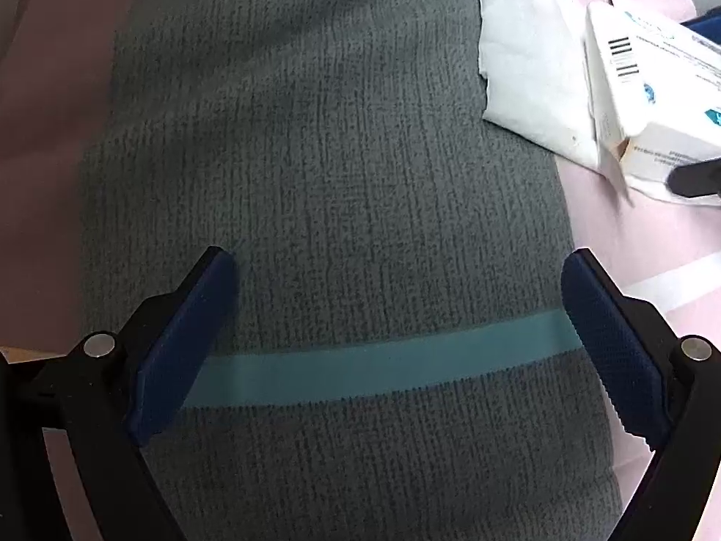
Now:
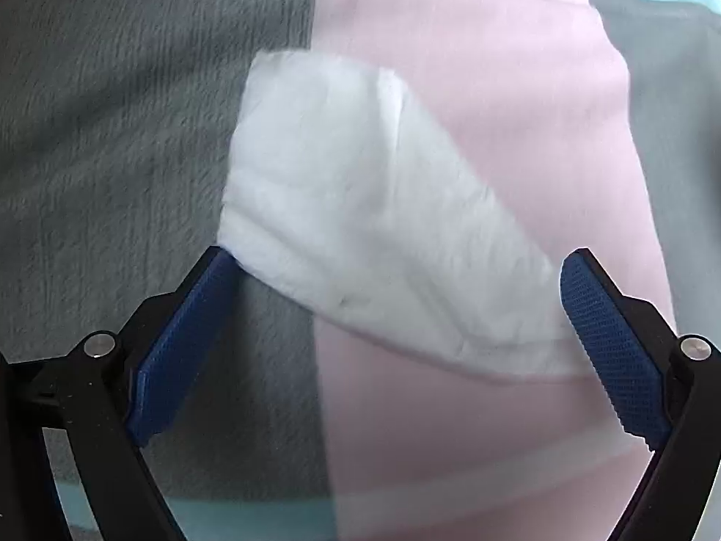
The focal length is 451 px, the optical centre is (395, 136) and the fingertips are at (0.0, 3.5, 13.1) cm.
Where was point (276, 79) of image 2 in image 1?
out of view
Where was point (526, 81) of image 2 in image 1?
[642, 8]
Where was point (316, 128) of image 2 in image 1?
[536, 20]
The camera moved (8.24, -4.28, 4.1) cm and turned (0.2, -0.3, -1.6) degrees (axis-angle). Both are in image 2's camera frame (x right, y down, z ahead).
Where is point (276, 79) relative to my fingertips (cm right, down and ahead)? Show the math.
Same point in image 1: out of view, so can't triangulate
Depth ≈ 13.6 cm
Right of the camera = (x - centre x) * depth / focal length = (276 - 395) * 13.6 / 451 = -3.6 cm
Down from the camera = (y - centre y) * depth / focal length = (79 - 136) * 13.6 / 451 = -1.7 cm
From the fingertips = (right, down, depth) - fingertips = (-3.6, -1.7, 13.6) - (0.0, 3.5, 13.1) = (-3.6, -5.2, 0.5) cm
Between the fingers? no
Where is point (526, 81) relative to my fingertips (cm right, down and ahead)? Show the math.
Same point in image 1: (642, 8)
Lens distortion: too large to triangulate
Depth ≈ 16.8 cm
Right of the camera ≈ 5.1 cm
Down from the camera ≈ -2.1 cm
From the fingertips = (right, down, depth) - fingertips = (5.1, -2.1, 16.8) - (0.0, 3.5, 13.1) = (5.1, -5.6, 3.7) cm
Between the fingers? no
